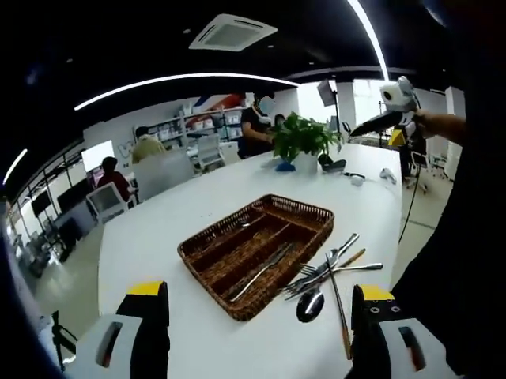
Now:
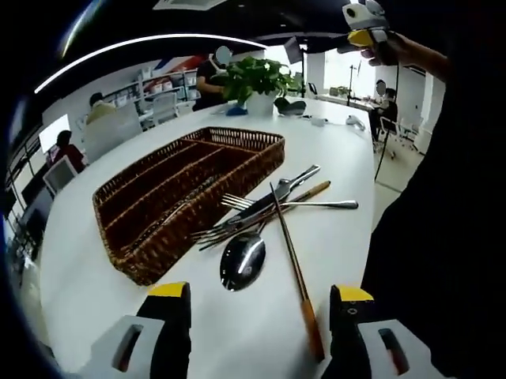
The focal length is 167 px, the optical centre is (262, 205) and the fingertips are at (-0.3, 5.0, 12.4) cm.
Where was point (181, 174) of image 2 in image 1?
[263, 245]
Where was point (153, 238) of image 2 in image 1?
[260, 294]
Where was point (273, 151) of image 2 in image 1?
[326, 227]
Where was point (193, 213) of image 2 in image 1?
[281, 278]
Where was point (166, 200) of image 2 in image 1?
[252, 263]
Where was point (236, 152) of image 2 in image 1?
[300, 228]
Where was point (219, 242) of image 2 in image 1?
[294, 294]
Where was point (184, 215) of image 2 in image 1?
[277, 280]
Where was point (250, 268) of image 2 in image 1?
[313, 310]
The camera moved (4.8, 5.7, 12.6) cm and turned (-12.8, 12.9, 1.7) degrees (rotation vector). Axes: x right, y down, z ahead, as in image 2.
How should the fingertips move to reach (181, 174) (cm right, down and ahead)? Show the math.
Same point in image 1: (263, 245)
Lens distortion: too large to triangulate
Depth ≈ 23.4 cm
Right of the camera ≈ -12.6 cm
Down from the camera ≈ -4.9 cm
From the fingertips = (right, down, depth) − fingertips = (-12.6, -4.9, 23.4) − (-0.3, 5.0, 12.4) = (-12.3, -9.9, 11.0) cm
Would closing now pinch that exact spot? no
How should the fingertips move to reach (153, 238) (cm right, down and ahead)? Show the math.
Same point in image 1: (260, 294)
Lens distortion: too large to triangulate
Depth ≈ 13.6 cm
Right of the camera ≈ -10.7 cm
Down from the camera ≈ 3.2 cm
From the fingertips = (right, down, depth) − fingertips = (-10.7, 3.2, 13.6) − (-0.3, 5.0, 12.4) = (-10.4, -1.8, 1.2) cm
Would closing now pinch that exact spot? no
